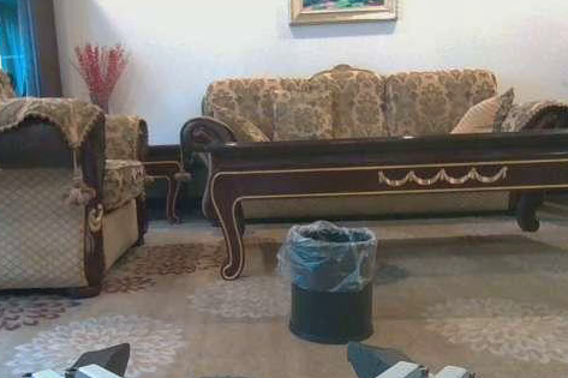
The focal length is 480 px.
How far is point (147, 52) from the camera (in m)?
3.62
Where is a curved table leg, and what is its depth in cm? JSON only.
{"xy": [530, 201], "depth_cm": 238.1}
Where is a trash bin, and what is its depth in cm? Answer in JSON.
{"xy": [327, 261], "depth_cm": 116.5}
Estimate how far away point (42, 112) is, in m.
1.36
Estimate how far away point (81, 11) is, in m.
3.58
